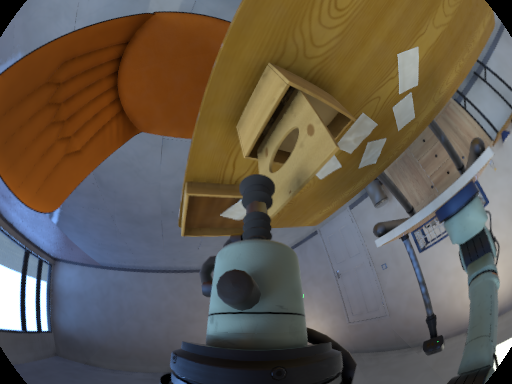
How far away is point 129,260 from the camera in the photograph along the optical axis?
2.933 meters

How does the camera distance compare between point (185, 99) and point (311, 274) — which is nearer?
point (185, 99)

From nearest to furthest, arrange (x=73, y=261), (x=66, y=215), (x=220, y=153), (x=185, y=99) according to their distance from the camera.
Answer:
(x=220, y=153), (x=185, y=99), (x=66, y=215), (x=73, y=261)

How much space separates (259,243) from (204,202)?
1.263 feet

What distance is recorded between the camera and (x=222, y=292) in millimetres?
46

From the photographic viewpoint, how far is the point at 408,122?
0.333 m

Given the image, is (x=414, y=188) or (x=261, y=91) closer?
(x=261, y=91)

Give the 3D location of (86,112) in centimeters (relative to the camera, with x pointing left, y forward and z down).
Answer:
(42.2, 27.4, -19.8)

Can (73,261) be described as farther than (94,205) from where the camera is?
Yes

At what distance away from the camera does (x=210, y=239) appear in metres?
2.646

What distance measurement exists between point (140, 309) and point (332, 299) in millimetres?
4264

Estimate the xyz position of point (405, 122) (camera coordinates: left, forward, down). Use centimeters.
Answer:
(-39.1, 33.2, -18.2)

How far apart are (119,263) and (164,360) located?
253.7 centimetres

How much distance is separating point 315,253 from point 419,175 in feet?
8.290

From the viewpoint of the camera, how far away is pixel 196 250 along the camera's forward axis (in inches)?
116.79

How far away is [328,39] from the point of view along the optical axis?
0.174m

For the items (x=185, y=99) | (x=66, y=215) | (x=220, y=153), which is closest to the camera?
(x=220, y=153)

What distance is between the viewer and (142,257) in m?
2.869

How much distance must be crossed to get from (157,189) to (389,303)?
3377 millimetres

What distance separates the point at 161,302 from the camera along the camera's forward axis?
335.7 centimetres

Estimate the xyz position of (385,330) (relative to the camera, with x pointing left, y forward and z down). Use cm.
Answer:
(-203.1, 169.6, 217.2)

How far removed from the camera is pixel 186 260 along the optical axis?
3405 mm

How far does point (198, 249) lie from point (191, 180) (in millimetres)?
2909
